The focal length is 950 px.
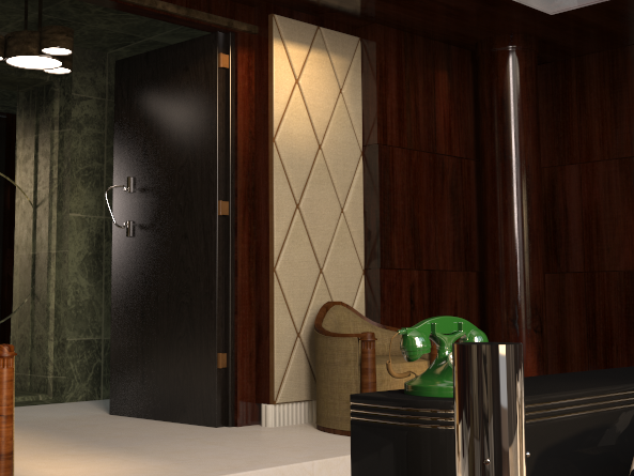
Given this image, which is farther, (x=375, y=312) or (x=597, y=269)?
(x=597, y=269)

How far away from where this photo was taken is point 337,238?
14.9ft

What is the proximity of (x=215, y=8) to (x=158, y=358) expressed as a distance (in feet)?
5.40

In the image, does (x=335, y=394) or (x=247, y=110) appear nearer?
(x=335, y=394)

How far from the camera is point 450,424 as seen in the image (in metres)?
1.52

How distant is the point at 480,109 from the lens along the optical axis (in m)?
5.04

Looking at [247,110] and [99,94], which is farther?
[99,94]

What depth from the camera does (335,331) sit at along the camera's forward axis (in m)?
4.25

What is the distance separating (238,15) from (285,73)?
1.14 ft

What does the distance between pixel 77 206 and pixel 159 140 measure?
1.06 m

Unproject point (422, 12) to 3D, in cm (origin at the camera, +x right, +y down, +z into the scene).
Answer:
(51, -108, 453)

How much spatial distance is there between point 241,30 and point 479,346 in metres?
3.30

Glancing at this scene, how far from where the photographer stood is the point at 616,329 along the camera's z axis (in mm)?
5185

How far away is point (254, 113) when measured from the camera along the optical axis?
14.4ft

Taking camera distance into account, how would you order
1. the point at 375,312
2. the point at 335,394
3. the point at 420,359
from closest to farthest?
the point at 335,394 < the point at 420,359 < the point at 375,312

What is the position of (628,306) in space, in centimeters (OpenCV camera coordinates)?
(165, 36, 514)

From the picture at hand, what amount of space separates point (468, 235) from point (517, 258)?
0.36m

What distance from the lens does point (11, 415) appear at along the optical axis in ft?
9.09

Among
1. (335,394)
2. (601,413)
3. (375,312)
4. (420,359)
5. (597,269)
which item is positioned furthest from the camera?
(597,269)

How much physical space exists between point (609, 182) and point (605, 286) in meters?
0.56

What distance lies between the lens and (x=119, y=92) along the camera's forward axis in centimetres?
476

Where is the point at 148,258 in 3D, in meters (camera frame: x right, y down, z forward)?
(-0.81, 0.10, 4.54)

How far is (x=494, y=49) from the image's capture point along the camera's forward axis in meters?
4.96
